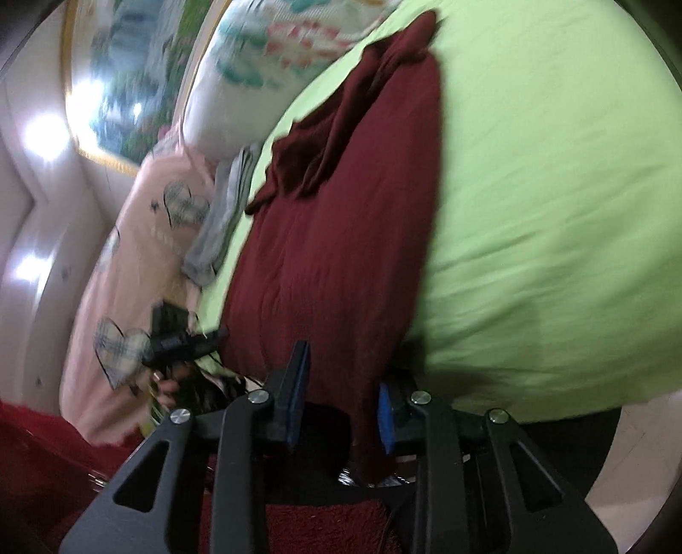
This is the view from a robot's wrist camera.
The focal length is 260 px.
### What's the range from the camera to the spot at pixel column 220, row 179?
36.4 inches

### camera to the spot at pixel column 151, row 343 distance pls
14.1 inches

### From the camera, how far is the spot at pixel column 182, row 379?
14.5 inches

### Which is farther out, the spot at pixel column 258, row 166 or the spot at pixel column 536, row 130?
The spot at pixel column 258, row 166

### which is nearer, the spot at pixel column 541, row 275 or the spot at pixel column 188, row 183
The spot at pixel column 541, row 275

### How far does the spot at pixel column 151, row 343 sit from the spot at pixel column 220, row 179?
30.8 inches

